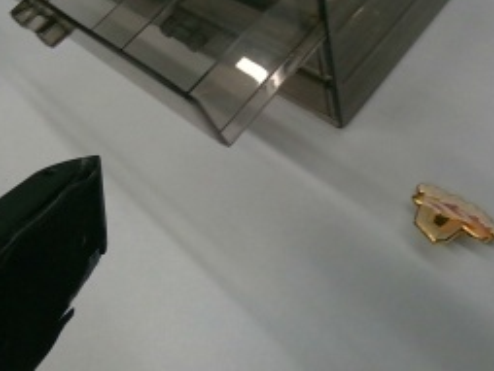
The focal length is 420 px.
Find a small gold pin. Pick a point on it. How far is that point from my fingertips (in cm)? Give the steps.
Where the fingertips would meet: pixel (295, 162), depth ≈ 11.2 cm
Small gold pin: pixel (456, 216), depth ≈ 18.2 cm
Forward = object depth - fingertip depth = 18.2 - 11.2 = 7.0 cm
Right of the fingertips ≈ 7.5 cm
Down from the fingertips ≈ 2.8 cm
Distance = √(forward² + right² + down²) = √(7.0² + 7.5² + 2.8²) = 10.6 cm
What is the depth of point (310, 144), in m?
0.225
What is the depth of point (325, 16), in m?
0.158
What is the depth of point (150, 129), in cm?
25.6
